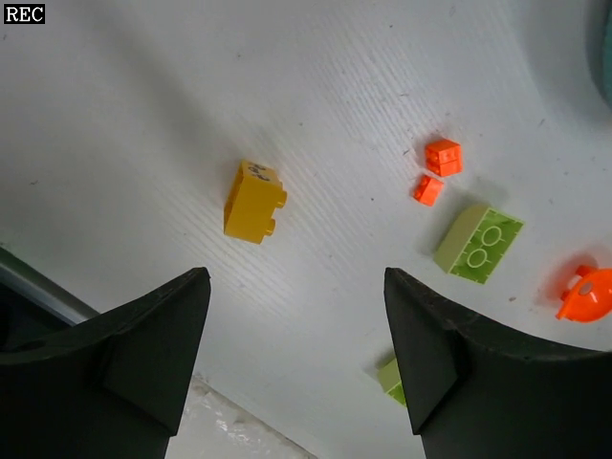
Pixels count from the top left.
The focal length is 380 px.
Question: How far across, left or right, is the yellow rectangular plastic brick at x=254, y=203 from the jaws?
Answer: Left by 0.8 in

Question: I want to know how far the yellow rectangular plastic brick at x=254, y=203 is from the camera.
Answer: Approximately 7.1 in

